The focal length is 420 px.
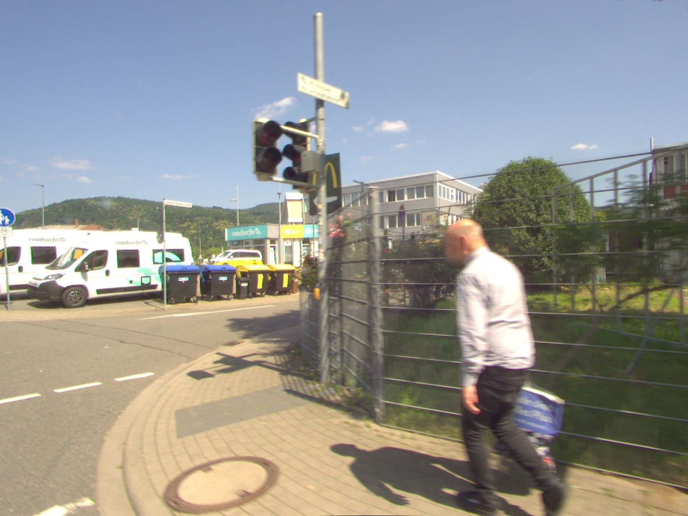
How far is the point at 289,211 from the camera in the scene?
211 feet

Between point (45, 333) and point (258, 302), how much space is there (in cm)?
849

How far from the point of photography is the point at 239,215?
49338mm

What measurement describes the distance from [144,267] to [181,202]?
3.45 m

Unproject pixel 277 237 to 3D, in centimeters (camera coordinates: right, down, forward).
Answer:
(-695, -206, 4519)

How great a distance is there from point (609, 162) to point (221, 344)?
7.75 metres

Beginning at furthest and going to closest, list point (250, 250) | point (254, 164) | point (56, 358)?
point (250, 250)
point (56, 358)
point (254, 164)

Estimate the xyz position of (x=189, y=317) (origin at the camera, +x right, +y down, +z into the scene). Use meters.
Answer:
(-4.48, 1.66, 12.53)

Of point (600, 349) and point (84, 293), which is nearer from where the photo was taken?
point (600, 349)

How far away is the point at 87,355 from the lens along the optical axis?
24.2 ft

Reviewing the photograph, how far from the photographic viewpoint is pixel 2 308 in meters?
14.5

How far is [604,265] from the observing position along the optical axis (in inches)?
124

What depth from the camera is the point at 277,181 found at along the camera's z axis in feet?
15.6

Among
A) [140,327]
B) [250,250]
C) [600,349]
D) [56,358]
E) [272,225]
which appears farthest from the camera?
[272,225]

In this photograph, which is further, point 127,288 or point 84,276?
point 127,288

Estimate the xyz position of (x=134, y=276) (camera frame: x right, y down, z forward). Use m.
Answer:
(-8.11, 0.70, 16.86)

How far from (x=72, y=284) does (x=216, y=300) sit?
5.02 metres

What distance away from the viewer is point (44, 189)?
1727 inches

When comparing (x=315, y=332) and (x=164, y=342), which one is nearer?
(x=315, y=332)

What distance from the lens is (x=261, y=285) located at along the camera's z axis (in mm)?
19535

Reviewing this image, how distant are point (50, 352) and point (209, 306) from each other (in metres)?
8.39

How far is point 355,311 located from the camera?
4.50 metres

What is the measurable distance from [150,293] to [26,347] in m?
9.79
